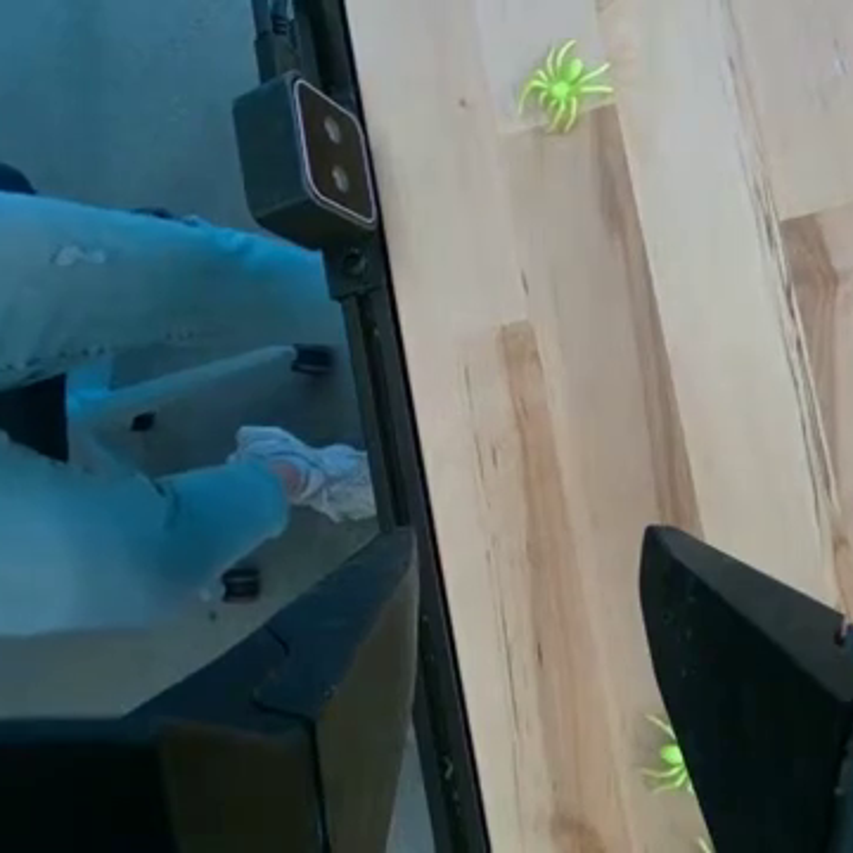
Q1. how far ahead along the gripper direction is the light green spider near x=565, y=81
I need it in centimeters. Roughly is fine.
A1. 21 centimeters

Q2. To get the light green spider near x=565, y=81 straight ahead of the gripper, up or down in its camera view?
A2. Up

